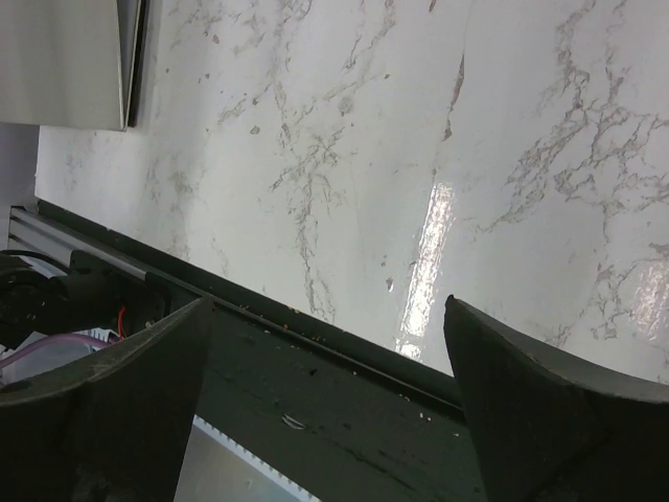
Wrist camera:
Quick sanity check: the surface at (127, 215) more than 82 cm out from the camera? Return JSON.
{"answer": false}
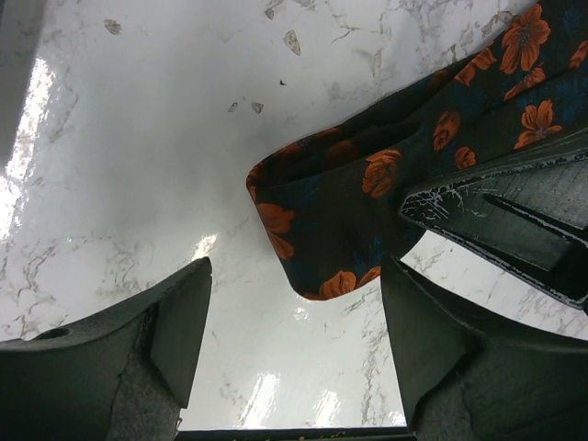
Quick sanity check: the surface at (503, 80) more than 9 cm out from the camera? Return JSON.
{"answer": true}
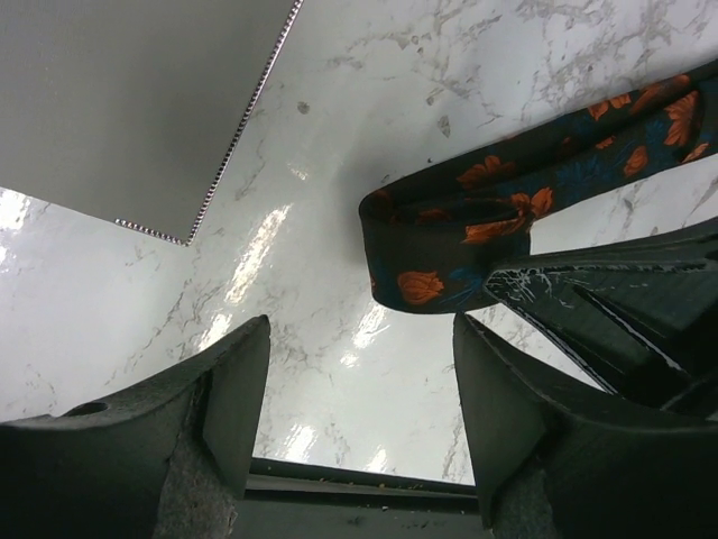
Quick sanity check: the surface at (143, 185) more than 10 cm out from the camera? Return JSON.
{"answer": true}
